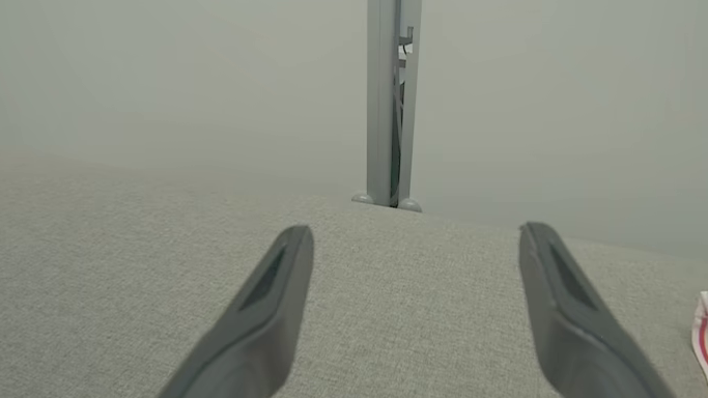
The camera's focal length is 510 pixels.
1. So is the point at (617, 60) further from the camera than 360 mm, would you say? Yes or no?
yes
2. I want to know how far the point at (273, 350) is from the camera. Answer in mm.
82 mm
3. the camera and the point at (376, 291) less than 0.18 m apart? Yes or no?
no
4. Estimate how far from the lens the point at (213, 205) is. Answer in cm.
48.2 cm
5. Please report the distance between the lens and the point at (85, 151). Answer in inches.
39.6 in
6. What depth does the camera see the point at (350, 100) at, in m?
0.767 m
